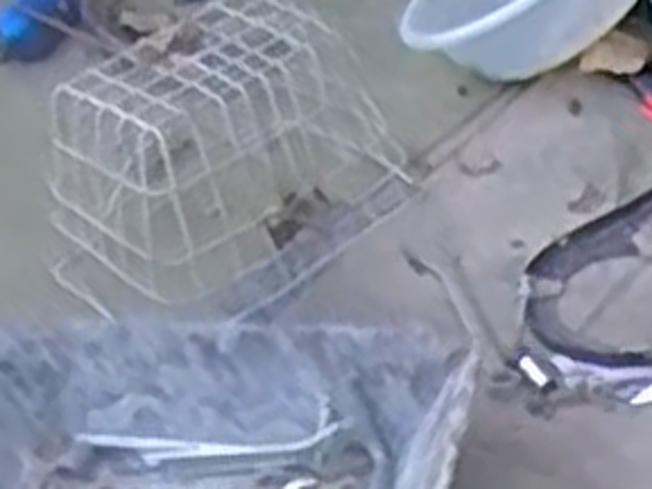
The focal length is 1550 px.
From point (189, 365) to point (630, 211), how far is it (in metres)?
0.47

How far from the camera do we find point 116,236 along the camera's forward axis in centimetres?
154.5

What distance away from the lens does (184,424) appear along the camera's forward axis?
1.37 metres

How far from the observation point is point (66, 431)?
139.2 centimetres

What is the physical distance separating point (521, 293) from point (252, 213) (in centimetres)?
27.3

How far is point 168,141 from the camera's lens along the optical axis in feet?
4.91

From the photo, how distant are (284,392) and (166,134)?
0.30 metres

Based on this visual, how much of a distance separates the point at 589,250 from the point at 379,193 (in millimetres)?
227

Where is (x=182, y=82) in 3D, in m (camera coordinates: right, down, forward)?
(-0.131, -0.151, 1.485)

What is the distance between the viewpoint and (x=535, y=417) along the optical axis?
1.36 m

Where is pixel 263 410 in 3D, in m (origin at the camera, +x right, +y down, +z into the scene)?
(-0.051, 0.141, 1.355)

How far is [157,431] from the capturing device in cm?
138.2

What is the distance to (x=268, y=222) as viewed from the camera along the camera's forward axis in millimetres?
1487

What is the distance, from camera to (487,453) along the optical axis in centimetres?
135.4

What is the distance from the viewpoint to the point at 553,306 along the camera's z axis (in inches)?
57.14

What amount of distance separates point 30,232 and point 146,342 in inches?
12.87

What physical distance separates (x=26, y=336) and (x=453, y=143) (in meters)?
0.53

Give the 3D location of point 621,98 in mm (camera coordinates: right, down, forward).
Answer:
(321, -159, 1673)
